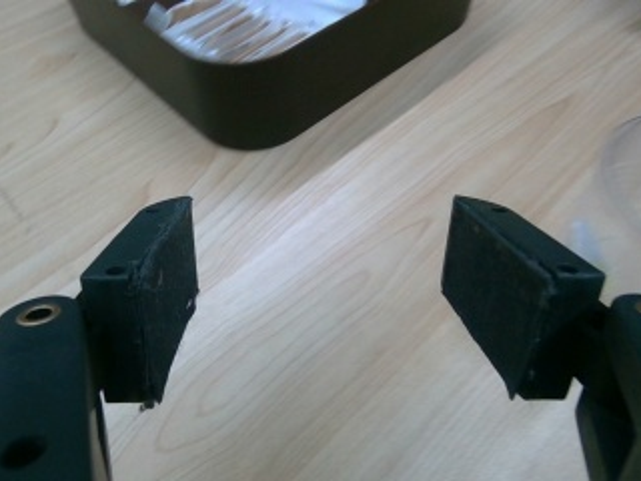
Depth comparison between pixel (x=447, y=145) and pixel (x=123, y=449): which is farther? Answer in JSON.
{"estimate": "pixel (x=447, y=145)"}

Give the 3D distance separating pixel (x=123, y=449) and pixel (x=415, y=211). Report lengths in m. Answer in JSON.
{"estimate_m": 0.185}

Check the photo: how much farther is pixel (x=415, y=211) than pixel (x=97, y=271) (m)? Answer in JSON.
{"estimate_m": 0.175}

